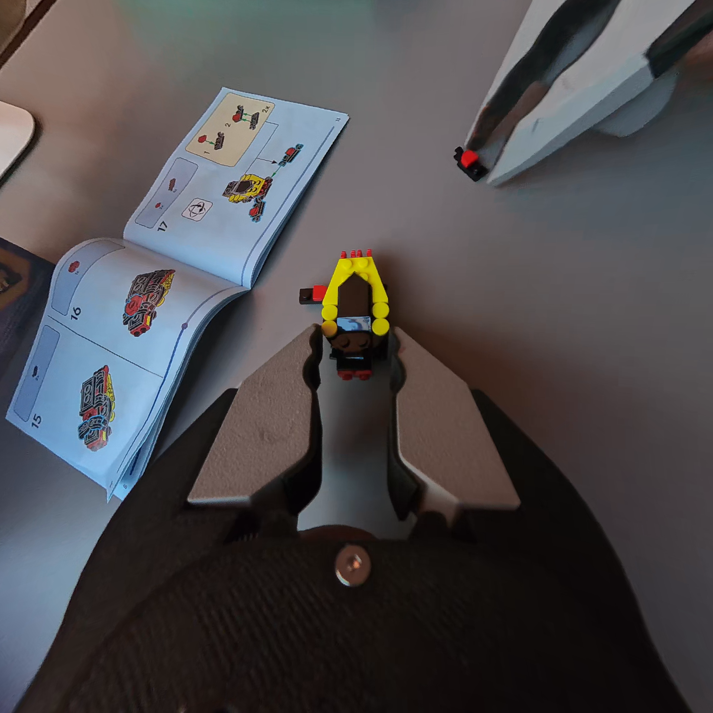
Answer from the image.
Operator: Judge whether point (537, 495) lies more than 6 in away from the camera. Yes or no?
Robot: no
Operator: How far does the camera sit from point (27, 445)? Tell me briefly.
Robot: Maybe 6.7 in.
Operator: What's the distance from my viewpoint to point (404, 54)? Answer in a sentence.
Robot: Its depth is about 8.0 in.
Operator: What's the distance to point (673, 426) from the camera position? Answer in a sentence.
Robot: It's about 5.0 in away.
